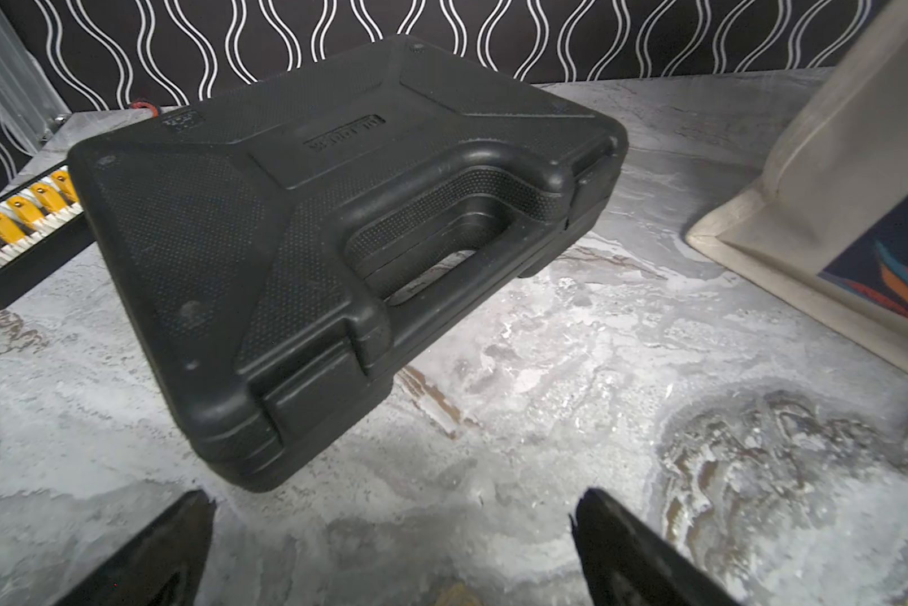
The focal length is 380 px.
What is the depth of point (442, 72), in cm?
23.4
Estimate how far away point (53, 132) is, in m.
0.35
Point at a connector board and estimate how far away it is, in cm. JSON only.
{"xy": [22, 212], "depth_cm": 22.5}
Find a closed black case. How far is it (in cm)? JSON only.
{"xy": [332, 242], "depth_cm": 14.2}
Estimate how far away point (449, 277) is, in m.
0.15
